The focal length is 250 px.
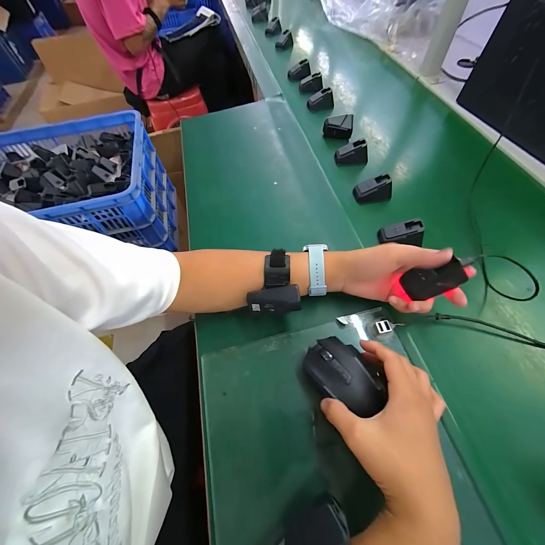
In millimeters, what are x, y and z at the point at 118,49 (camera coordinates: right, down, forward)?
(-665, -959, 1064)

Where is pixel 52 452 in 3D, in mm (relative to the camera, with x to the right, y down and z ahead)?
(-198, 163, 223)

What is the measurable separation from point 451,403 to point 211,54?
1667 mm

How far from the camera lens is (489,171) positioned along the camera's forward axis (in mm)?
511

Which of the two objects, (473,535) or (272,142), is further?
(272,142)

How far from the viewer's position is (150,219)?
68.7cm

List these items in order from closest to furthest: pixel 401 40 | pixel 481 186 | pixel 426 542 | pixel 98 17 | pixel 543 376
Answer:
1. pixel 426 542
2. pixel 543 376
3. pixel 481 186
4. pixel 401 40
5. pixel 98 17

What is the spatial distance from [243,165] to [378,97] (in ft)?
2.689

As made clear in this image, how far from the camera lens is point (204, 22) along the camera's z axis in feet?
3.779

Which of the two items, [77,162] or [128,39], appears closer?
[77,162]

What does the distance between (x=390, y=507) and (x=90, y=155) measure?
1.023m

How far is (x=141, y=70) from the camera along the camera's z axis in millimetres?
1146

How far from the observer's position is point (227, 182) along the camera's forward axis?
55.4 centimetres

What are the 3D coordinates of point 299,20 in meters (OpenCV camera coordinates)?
(0.135, -1.276, 1.252)

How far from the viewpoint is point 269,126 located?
629 millimetres

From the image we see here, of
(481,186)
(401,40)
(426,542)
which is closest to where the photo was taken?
(426,542)

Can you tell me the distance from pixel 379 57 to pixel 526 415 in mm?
1107

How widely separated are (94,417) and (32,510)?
7.5cm

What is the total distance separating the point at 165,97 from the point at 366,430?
5.235ft

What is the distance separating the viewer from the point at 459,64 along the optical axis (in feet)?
2.508

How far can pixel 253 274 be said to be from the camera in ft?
1.113

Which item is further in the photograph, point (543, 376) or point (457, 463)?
point (543, 376)

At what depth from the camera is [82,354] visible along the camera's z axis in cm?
24.5
